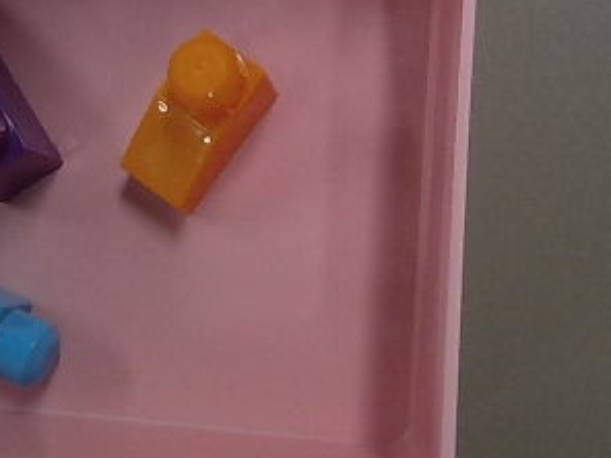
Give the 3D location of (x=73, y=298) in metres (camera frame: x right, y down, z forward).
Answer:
(-0.096, 0.028, 0.397)

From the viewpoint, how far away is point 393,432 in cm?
38.0

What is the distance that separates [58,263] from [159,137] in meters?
0.075

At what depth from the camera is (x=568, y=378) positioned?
37.8cm

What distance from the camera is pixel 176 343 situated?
391 mm

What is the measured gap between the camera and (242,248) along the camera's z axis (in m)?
0.391

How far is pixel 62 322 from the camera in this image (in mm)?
396

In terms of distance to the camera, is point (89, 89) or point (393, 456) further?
point (89, 89)

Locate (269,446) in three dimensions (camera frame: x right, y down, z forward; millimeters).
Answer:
(-14, 83, 372)

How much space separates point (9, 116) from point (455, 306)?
192 mm

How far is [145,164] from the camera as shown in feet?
1.215

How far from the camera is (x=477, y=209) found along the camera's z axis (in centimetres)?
38.6

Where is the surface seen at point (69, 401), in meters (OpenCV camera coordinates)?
(-0.096, 0.070, 0.394)

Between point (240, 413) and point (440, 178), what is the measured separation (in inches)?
5.05

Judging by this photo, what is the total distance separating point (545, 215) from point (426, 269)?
0.175ft

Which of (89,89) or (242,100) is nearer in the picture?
(242,100)

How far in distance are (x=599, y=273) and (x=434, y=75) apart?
0.102m

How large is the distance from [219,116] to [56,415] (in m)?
0.142

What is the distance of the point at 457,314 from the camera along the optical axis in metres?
0.283

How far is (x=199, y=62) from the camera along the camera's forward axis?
342 mm
